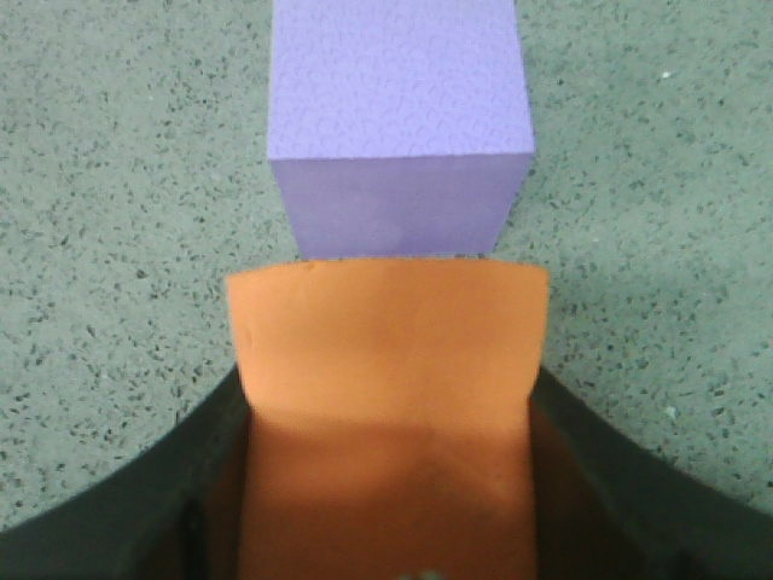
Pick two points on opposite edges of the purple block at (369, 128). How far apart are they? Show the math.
Actual span ≈ 5.9 cm
Opposite edges: (269, 128), (532, 128)
Apparent span = 532 - 269 = 263 px
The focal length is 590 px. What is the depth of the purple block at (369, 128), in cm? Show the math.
Depth = focal length * actual span / apparent span = 590 * 5.9 / 263 = 13.2 cm
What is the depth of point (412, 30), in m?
0.145
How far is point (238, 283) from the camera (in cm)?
10.0
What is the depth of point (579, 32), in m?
0.220
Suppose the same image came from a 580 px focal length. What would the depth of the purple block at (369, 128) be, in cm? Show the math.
Depth = focal length * actual span / apparent span = 580 * 5.9 / 263 = 13.0 cm
